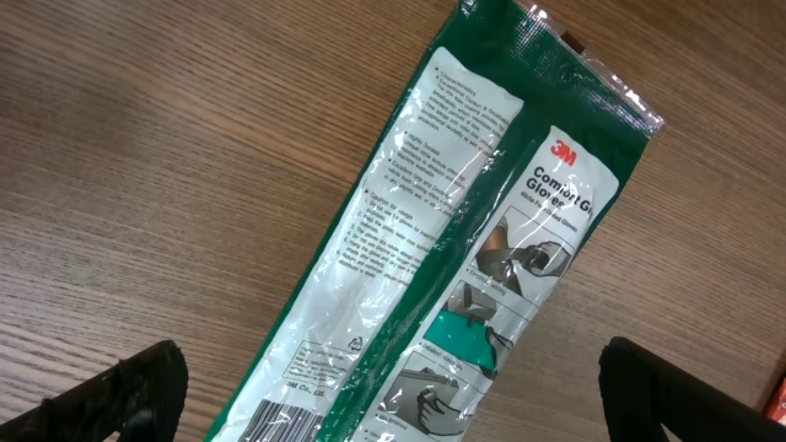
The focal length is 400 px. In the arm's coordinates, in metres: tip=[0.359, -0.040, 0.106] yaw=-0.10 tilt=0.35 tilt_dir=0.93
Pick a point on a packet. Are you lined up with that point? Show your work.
Packet: pixel (520, 129)
Going straight down, the gripper lands at: (352, 257)
Error right in the image ≈ 0.085 m
Error up in the image ≈ 0.063 m
Image right, in the arm's axes = (cos(yaw), sin(yaw)) = (cos(-0.10), sin(-0.10)) = (0.995, -0.100)
Image up, in the arm's axes = (-sin(yaw), cos(yaw)) = (0.100, 0.995)
Move = error right × image right + error up × image up = 0.085 × (0.995, -0.100) + 0.063 × (0.100, 0.995) = (0.091, 0.054) m
New position = tip + move = (0.359, -0.040) + (0.091, 0.054) = (0.450, 0.014) m
Distance to move = √(0.091² + 0.054²) = 0.106 m
Lined up (within 0.02 m)? 0.106 ≥ 0.02, so no
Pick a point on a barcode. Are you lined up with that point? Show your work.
Barcode: pixel (283, 422)
Going straight down, the gripper lands at: (352, 257)
Error right in the image ≈ -0.036 m
Error up in the image ≈ -0.087 m
Image right, in the arm's axes = (cos(yaw), sin(yaw)) = (cos(-0.10), sin(-0.10)) = (0.995, -0.100)
Image up, in the arm's axes = (-sin(yaw), cos(yaw)) = (0.100, 0.995)
Move = error right × image right + error up × image up = -0.036 × (0.995, -0.100) + (-0.087) × (0.100, 0.995) = (-0.045, -0.083) m
New position = tip + move = (0.359, -0.040) + (-0.045, -0.083) = (0.314, -0.123) m
Distance to move = √((-0.045)² + (-0.083)²) = 0.094 m
Lined up (within 0.02 m)? 0.094 ≥ 0.02, so no
